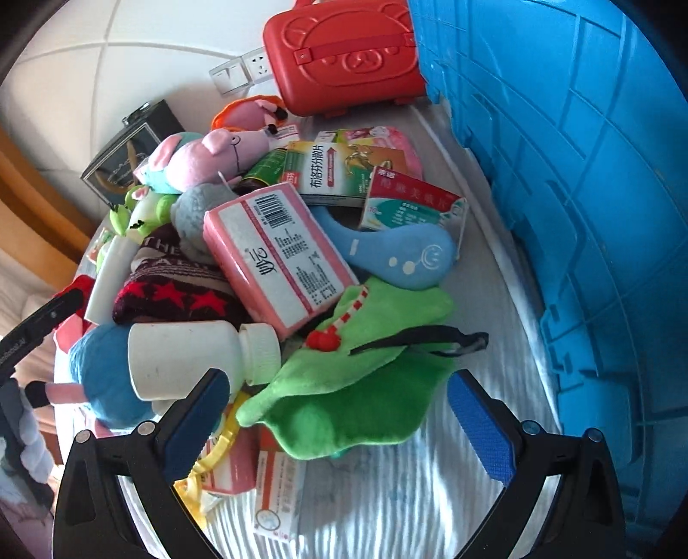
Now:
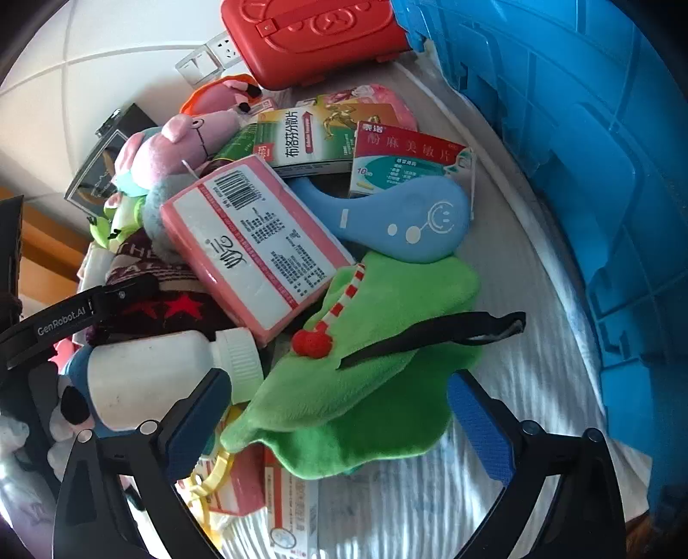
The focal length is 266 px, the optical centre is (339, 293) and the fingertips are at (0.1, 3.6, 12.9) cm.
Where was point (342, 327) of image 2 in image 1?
[349, 330]
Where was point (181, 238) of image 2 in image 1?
[222, 243]
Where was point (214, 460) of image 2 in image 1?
[216, 439]
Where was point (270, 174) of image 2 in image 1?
[299, 202]
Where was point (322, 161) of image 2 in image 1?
[340, 196]
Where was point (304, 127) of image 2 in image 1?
[327, 161]
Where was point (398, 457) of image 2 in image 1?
[381, 444]
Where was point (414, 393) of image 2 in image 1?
[396, 392]
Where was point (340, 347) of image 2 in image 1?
[347, 344]
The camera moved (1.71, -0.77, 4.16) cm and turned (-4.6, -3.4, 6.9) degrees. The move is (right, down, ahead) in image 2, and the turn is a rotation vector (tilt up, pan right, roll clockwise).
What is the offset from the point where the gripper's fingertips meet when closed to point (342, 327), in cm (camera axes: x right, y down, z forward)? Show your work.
Match in image 1: (349, 330)
Lens distortion: small
Without the rotation = (349, 330) rotated by (4.6, 3.4, -6.9) degrees = (368, 306)
Shift in x = 368 - 342 = 26 px
Pixels from centre = 368 - 339 = 29 px
Depth = (focal length * move right - pixels from centre * move ahead) / shift = (266 * 1.71 - 29 * 4.16) / 26 = (454.86 - 120.64) / 26 = 334.22 / 26 = 12.9 cm
Right of the camera = (x - centre x) * depth / focal length = (342 - 339) * 12.9 / 266 = 0.1 cm
Down from the camera = (y - centre y) * depth / focal length = (327 - 293) * 12.9 / 266 = 1.6 cm
From the fingertips = (right, down, depth) - fingertips = (0.1, 1.6, 12.9) - (0.1, 3.6, 12.9) = (0.0, -2.0, 0.0) cm
Would closing now pinch that exact spot? no
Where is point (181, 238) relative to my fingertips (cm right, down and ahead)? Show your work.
Match in image 1: (222, 243)
Lens distortion: too large to triangulate
Depth by eye ~ 13.5 cm
Right of the camera ~ -9.3 cm
Down from the camera ~ -3.3 cm
From the fingertips = (right, down, depth) - fingertips = (-9.3, -3.3, 13.5) - (0.1, 3.6, 12.9) = (-9.4, -6.9, 0.6) cm
Would closing now pinch that exact spot? no
